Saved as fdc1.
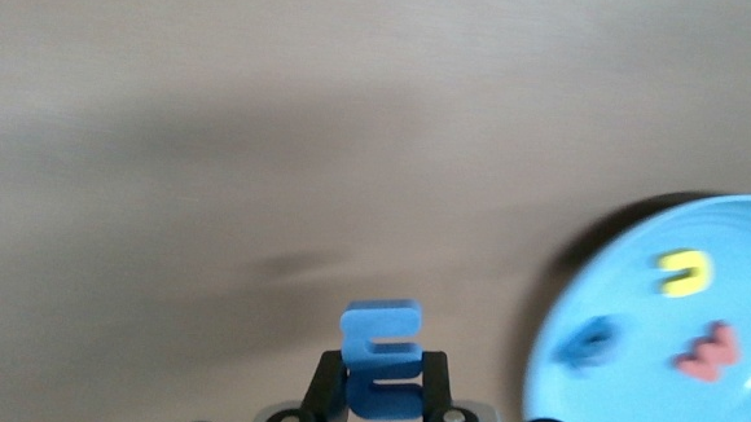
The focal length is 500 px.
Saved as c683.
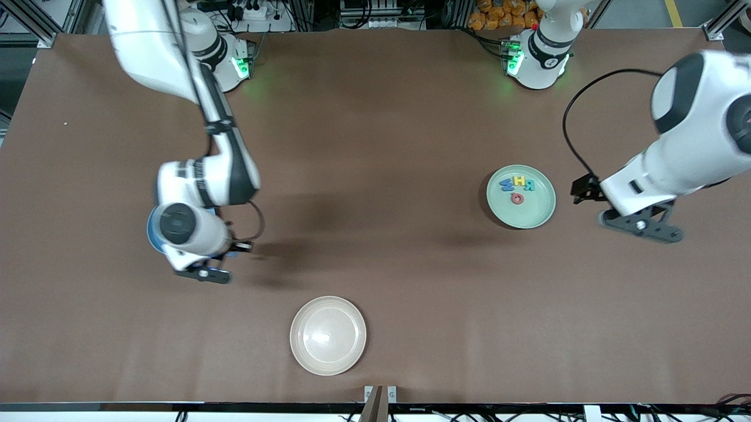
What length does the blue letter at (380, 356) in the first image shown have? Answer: 3.5 cm
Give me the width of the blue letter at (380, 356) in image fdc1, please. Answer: 2.4 cm
